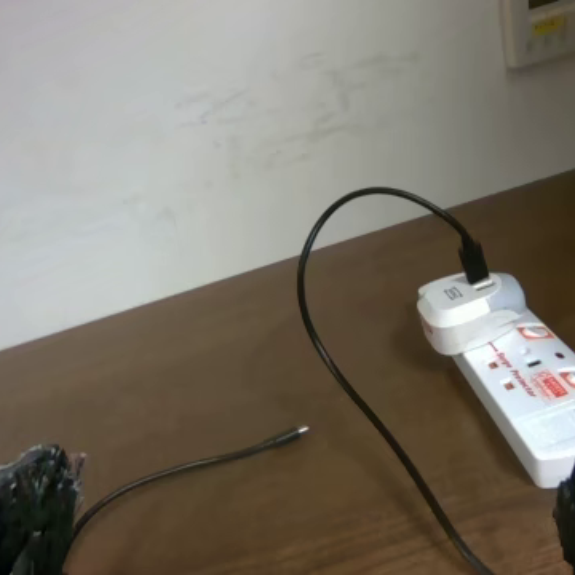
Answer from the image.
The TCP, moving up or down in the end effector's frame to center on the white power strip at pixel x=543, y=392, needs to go 11.2 centimeters down.
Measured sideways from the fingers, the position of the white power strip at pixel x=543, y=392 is 12.9 centimeters right.
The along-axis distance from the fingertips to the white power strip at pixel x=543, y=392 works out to 18.0 centimeters.
